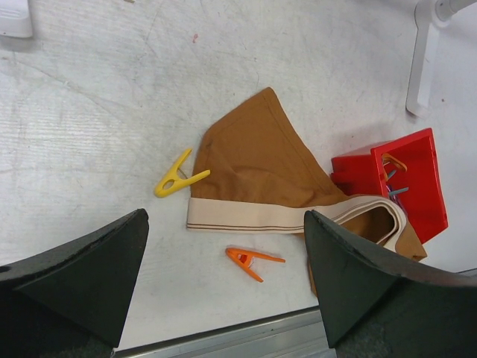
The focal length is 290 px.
Starting at the middle of the photo, does the path to the red bin near x=358, y=168 head towards or away from the left border? Format: JSON
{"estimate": "away from"}
If this photo were printed as a transparency, would the red bin near x=358, y=168 appear on the left or right when viewed face-up? Format: JSON
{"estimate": "right"}
